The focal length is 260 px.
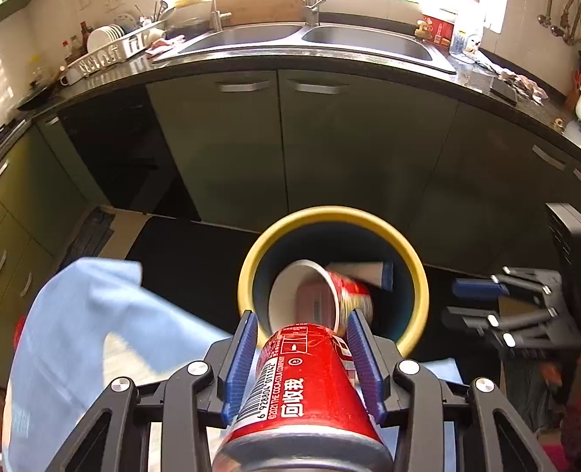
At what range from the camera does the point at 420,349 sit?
2.572ft

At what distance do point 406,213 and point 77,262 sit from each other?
0.814 meters

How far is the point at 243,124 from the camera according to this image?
0.649 meters

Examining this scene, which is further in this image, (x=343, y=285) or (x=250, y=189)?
(x=250, y=189)

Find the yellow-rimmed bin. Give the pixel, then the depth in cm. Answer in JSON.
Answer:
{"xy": [417, 280], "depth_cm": 30.1}

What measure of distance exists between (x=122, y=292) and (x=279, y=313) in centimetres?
23.1

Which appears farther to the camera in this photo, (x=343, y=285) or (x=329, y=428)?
(x=343, y=285)

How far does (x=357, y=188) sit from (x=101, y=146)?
39.21 inches

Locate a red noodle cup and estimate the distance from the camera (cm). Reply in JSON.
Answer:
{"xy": [323, 300], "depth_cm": 35.5}

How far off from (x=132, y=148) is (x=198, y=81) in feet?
1.419

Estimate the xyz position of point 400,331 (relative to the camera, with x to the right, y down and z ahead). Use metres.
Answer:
(0.137, 0.117, 0.293)

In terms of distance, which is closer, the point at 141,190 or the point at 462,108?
the point at 462,108

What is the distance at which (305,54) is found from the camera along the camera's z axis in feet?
1.507

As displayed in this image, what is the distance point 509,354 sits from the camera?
12.9cm

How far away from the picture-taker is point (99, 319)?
22.9 cm

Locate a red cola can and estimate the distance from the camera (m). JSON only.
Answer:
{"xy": [306, 405], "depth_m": 0.068}

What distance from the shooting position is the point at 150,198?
1065 millimetres

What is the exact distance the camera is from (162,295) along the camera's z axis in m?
0.986

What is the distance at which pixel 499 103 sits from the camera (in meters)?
0.385

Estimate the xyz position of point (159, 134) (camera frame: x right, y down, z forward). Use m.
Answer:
(-0.422, -0.334, 0.734)
